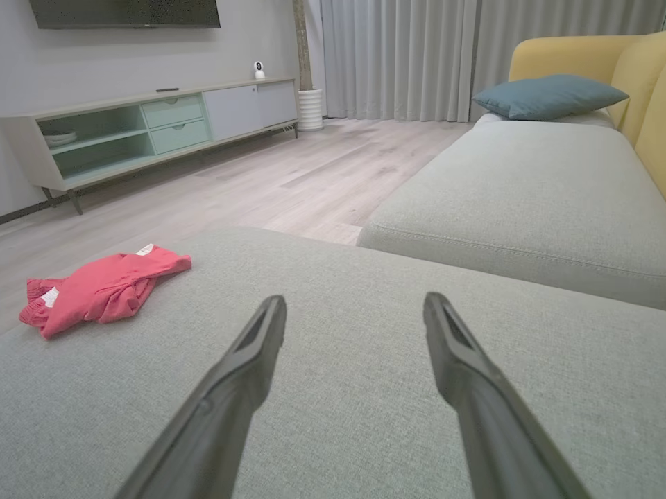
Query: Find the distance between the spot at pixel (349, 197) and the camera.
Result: 177.0cm
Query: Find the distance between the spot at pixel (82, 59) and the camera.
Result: 204.5cm
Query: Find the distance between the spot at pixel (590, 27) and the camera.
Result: 269.3cm
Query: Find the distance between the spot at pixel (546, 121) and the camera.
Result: 137.8cm
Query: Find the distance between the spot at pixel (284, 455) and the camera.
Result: 22.6cm
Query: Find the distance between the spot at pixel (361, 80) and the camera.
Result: 386.3cm
